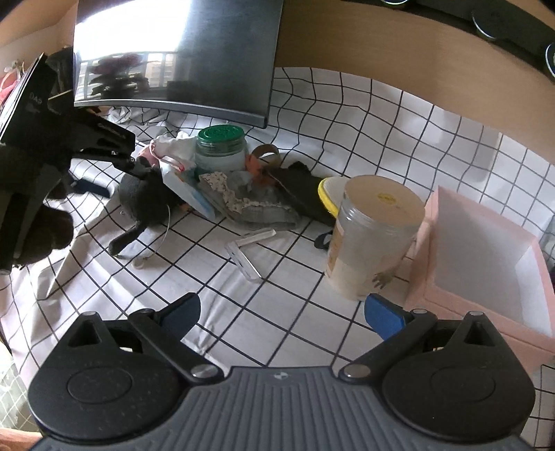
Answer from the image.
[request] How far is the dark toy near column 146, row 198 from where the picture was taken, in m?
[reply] Around 0.265 meters
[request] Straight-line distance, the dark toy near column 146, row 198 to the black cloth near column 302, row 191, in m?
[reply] Around 0.191 meters
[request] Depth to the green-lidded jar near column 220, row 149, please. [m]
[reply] Around 0.328 meters
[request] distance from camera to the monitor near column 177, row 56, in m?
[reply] Around 0.340 meters
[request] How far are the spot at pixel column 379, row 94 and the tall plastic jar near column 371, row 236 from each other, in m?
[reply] Around 0.252 meters
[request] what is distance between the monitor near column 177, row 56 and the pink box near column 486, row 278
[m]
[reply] Around 0.551 meters
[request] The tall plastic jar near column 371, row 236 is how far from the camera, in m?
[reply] Around 0.192 meters
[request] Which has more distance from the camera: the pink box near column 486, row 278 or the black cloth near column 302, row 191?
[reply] The black cloth
